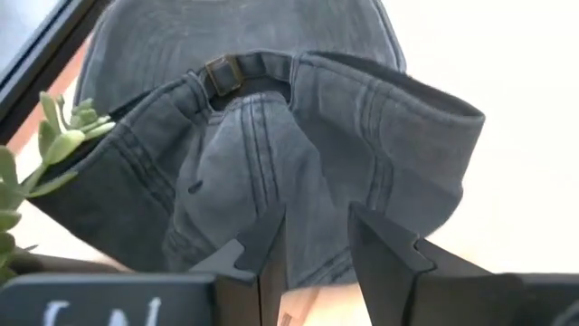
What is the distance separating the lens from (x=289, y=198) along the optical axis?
145 mm

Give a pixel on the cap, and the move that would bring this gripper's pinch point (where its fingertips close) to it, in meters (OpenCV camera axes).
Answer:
[298,136], offset (-0.007, -0.034, 0.037)

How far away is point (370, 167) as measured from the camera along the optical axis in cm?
13.9

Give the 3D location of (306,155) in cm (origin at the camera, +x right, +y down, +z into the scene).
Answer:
(0.7, -0.5, 14.6)

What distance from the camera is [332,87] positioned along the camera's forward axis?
5.26 inches

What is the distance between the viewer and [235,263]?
2.48 inches

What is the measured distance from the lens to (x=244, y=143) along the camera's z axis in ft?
0.48

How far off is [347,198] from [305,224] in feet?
0.08

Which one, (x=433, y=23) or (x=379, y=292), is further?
(x=433, y=23)

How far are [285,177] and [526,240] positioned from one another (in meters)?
0.13

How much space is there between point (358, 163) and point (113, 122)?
0.12m

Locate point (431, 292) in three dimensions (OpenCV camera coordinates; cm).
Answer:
(2.5, 2.3, 5.3)

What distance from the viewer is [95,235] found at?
15.1 centimetres

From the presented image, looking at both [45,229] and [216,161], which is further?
[45,229]

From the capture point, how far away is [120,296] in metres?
0.04

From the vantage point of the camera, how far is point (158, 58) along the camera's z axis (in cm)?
19.2

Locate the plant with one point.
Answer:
[64, 147]

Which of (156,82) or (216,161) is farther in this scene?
(156,82)

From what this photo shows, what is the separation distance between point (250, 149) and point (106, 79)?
10.1 cm
